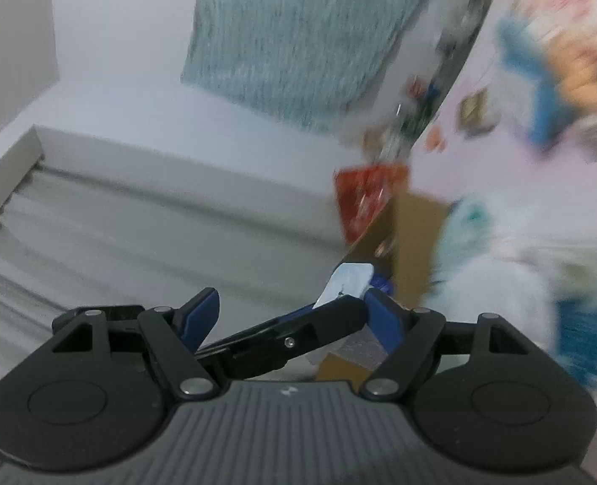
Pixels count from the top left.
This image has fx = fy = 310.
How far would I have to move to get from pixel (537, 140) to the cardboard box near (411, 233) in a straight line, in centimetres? approximately 21 centimetres
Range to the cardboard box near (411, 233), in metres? approximately 0.42 metres
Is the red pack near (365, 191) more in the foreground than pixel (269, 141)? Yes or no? yes
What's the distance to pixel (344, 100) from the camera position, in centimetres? approximately 197 centimetres
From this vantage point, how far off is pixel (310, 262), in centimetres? approximately 202 centimetres
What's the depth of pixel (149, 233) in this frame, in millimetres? approximately 1866 millimetres
